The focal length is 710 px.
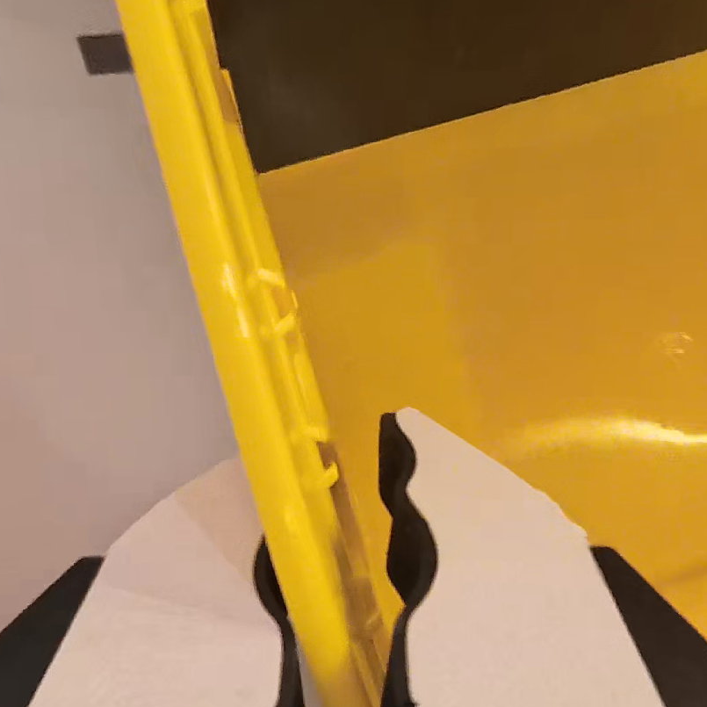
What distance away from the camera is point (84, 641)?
75 millimetres

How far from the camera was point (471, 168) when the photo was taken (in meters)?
0.193

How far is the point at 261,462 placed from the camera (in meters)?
0.090

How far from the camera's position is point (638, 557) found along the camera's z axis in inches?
7.35

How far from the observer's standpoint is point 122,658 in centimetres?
7.2

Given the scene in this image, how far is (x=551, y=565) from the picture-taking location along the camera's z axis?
0.087 meters

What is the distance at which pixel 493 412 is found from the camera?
0.616 feet
